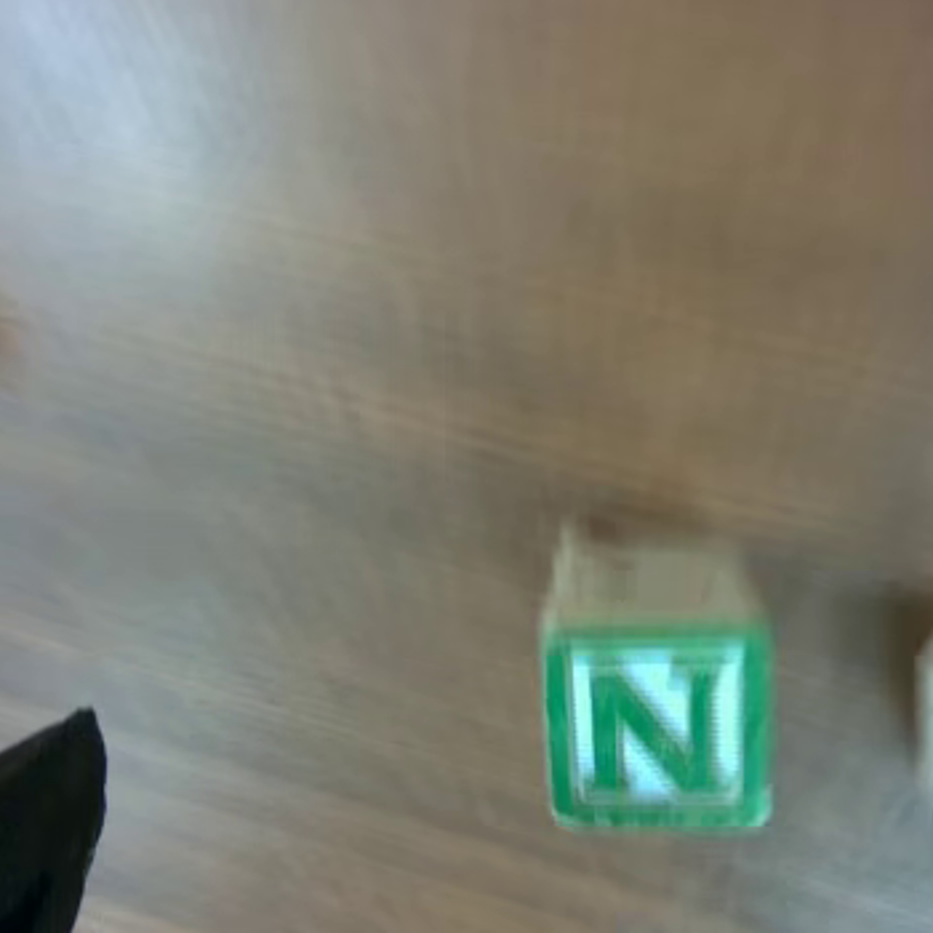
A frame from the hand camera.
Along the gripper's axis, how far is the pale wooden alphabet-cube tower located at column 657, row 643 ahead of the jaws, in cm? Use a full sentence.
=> Along the tool axis, the pale wooden alphabet-cube tower located at column 657, row 643 sits beyond the tool tip by 2.0 cm.
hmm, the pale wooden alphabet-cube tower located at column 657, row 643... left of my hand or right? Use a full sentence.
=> To line up with the pale wooden alphabet-cube tower located at column 657, row 643, the gripper must shift right.
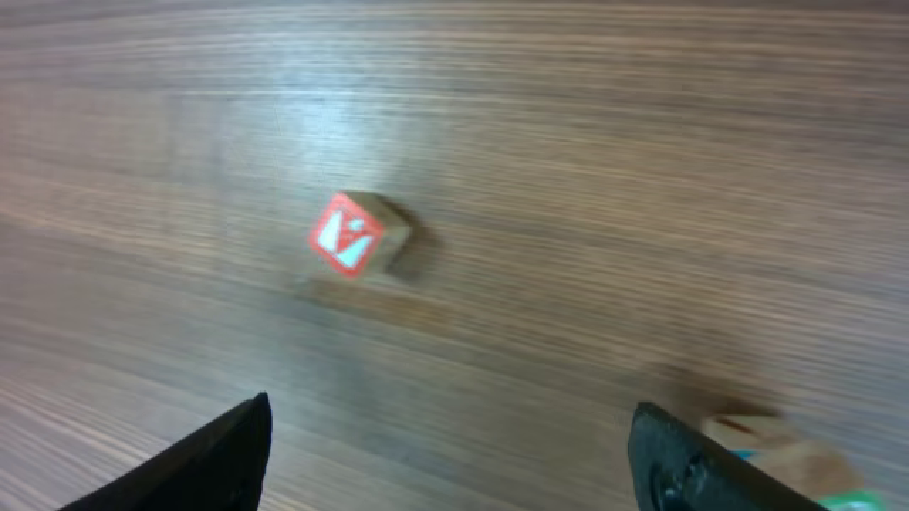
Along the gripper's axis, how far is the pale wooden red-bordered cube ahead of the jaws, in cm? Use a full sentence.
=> Along the tool axis, the pale wooden red-bordered cube sits beyond the tool tip by 12.2 cm.
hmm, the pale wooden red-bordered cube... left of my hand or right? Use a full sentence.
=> To line up with the pale wooden red-bordered cube, the gripper must shift left.
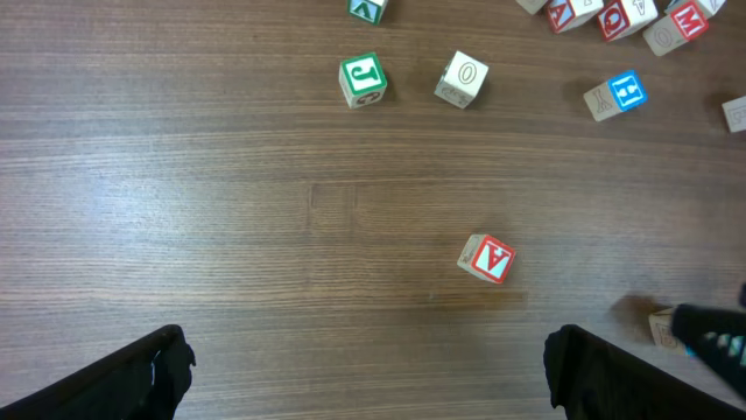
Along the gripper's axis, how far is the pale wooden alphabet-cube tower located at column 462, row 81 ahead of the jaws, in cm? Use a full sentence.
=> Along the tool axis, the pale wooden alphabet-cube tower located at column 462, row 81 sits beyond the tool tip by 25.1 cm.
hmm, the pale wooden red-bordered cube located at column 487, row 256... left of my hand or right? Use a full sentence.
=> To line up with the pale wooden red-bordered cube located at column 487, row 256, the gripper must shift right.
